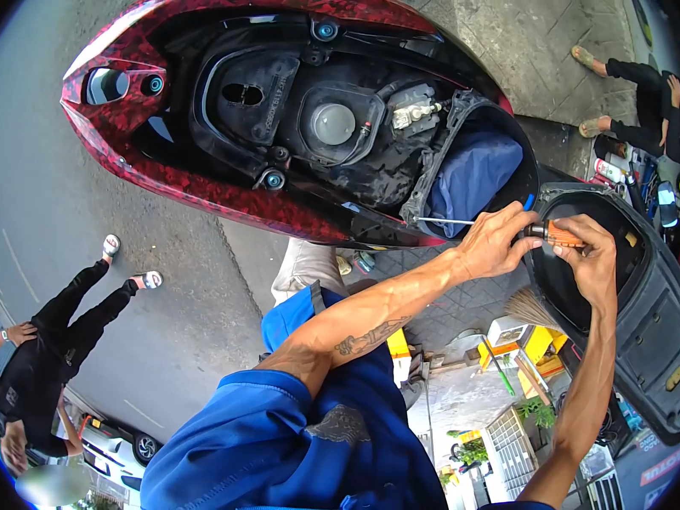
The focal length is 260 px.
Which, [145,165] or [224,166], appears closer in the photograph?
[145,165]

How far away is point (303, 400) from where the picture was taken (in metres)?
0.226

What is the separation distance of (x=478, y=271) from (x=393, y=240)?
17.5 centimetres

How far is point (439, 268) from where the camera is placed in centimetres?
33.7

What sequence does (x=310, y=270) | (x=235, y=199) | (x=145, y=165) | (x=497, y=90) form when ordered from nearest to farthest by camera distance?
1. (x=145, y=165)
2. (x=235, y=199)
3. (x=497, y=90)
4. (x=310, y=270)

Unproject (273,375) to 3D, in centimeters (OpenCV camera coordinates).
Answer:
(-6.6, 12.1, 23.7)

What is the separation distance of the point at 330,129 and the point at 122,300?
1.710m

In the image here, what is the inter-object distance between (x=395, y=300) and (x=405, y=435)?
174mm

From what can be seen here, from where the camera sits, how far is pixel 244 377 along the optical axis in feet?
0.801

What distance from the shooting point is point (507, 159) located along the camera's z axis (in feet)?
1.569

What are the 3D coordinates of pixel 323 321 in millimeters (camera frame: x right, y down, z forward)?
(-20, 80, 311)

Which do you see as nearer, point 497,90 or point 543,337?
point 497,90

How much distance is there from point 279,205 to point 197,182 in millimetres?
108

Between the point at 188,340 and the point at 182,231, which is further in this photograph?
the point at 188,340

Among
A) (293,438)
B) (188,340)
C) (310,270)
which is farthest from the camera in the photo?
(188,340)

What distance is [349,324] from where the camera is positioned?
31.4 centimetres

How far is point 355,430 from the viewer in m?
0.203

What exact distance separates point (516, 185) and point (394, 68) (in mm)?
499

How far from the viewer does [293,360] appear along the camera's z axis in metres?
0.263

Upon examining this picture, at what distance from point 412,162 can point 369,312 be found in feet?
0.838

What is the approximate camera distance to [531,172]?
0.529 metres

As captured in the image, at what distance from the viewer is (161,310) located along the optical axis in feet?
5.304

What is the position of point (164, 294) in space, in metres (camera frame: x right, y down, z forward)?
(-1.243, 0.289, 1.549)
